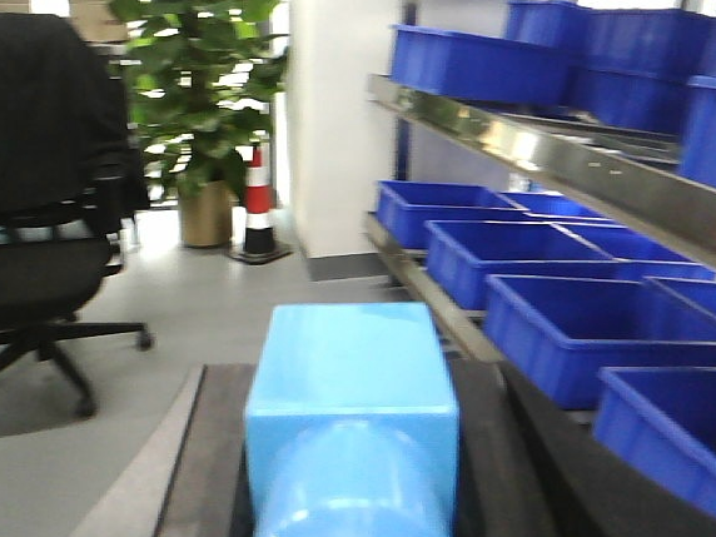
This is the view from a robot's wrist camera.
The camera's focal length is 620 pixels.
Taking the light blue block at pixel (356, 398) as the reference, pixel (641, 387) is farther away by 1.06 m.
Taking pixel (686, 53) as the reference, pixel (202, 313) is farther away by 0.78 m.
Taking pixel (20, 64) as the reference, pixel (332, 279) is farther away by 0.75 m.
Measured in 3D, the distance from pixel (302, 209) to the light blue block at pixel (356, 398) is 2.49 m.
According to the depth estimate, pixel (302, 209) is 2.56 m from the camera.
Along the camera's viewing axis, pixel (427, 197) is 2.26 m out.
